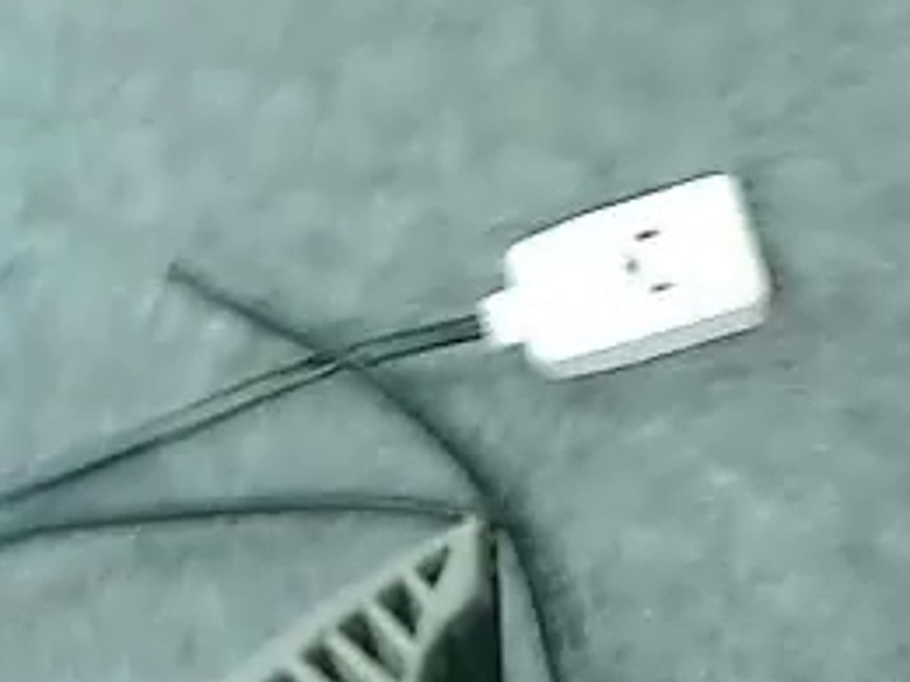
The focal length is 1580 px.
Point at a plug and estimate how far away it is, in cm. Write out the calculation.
Location: (645, 278)
Edge pixels: (484, 325), (758, 243)
Size in the image = sqrt((758 - 484)**2 + (325 - 243)**2) = 286 px
Physical size ~ 6.0 cm
Distance from the camera = focal length * physical size / size in the image = 1580 * 6.0 / 286 = 33.1 cm
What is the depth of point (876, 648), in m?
0.318
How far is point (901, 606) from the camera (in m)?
0.321
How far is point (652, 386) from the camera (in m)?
0.337
